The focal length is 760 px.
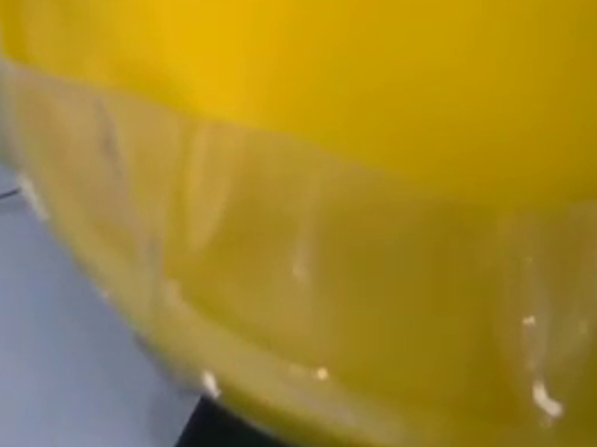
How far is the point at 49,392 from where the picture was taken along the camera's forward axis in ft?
4.597

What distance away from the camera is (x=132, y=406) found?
1.356m

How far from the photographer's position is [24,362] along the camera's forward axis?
56.70 inches

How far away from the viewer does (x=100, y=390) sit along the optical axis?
4.539ft

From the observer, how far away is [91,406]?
1.373 m

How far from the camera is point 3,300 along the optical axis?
4.941 ft

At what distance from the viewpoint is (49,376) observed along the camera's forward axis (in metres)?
1.416

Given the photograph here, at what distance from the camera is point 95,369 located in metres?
1.405
